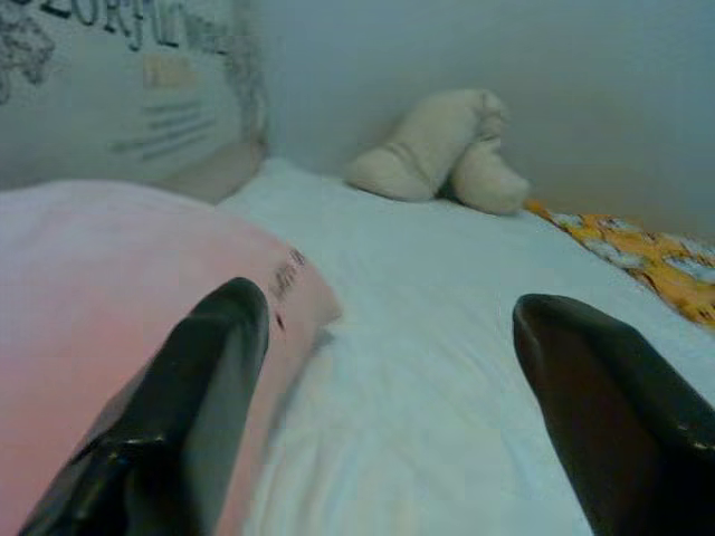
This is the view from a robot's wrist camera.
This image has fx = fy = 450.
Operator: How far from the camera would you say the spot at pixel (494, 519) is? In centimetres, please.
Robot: 29.0 cm.
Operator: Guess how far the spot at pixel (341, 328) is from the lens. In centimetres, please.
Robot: I'd say 47.2 cm.
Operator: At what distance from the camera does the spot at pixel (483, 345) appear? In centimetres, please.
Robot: Close to 49.9 cm.
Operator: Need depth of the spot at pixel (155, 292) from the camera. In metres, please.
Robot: Its depth is about 0.232 m.
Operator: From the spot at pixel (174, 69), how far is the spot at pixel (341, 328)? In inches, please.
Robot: Somewhere around 18.9 in.
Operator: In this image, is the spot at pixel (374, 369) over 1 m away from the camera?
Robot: No.
